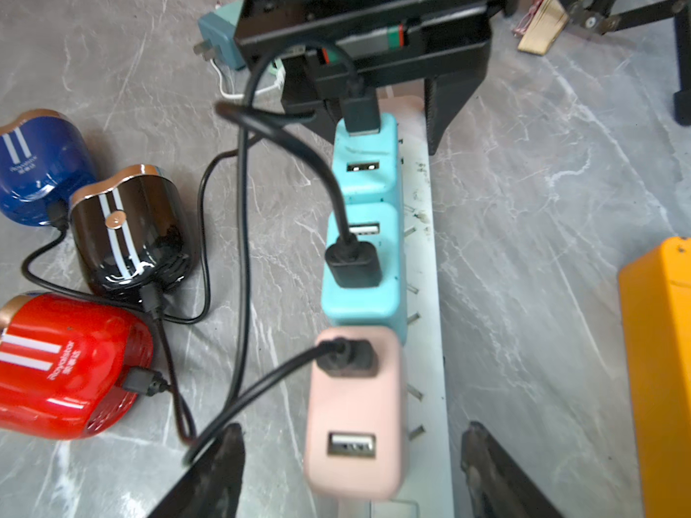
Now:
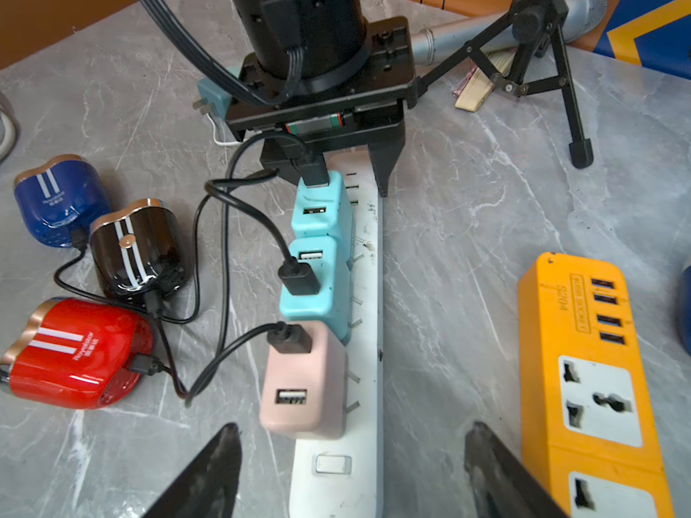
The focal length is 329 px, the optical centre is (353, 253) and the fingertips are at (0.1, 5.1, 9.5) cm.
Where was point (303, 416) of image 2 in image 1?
[372, 477]
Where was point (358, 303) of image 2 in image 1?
[413, 291]
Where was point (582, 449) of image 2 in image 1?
out of view
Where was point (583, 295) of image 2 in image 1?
out of view
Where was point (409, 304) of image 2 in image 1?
[476, 302]
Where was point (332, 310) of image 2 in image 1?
[398, 309]
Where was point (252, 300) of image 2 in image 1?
[275, 294]
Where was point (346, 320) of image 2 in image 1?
[404, 317]
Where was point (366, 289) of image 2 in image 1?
[422, 274]
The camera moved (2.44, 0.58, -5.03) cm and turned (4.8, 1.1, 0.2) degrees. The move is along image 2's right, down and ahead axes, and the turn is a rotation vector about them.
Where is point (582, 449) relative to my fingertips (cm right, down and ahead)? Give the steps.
In image 1: out of view, so can't triangulate
Depth by eye ≈ 15.0 cm
Right of the camera ≈ 10.4 cm
Down from the camera ≈ 8.4 cm
From the fingertips = (right, down, depth) - fingertips = (10.4, 8.4, 15.0) - (0.1, 5.1, 9.5) = (10.3, 3.3, 5.5) cm
Is that point where the fingertips would close? no
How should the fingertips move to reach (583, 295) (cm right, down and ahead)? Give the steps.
In image 1: out of view, so can't triangulate
Depth by eye ≈ 18.8 cm
Right of the camera = (x - centre x) · depth / focal length = (583 - 353) · 18.8 / 329 = 13.1 cm
Down from the camera = (y - centre y) · depth / focal length = (295 - 253) · 18.8 / 329 = 2.4 cm
From the fingertips = (right, down, depth) - fingertips = (13.1, 2.4, 18.8) - (0.1, 5.1, 9.5) = (13.0, -2.7, 9.3) cm
Is that point where the fingertips would close? no
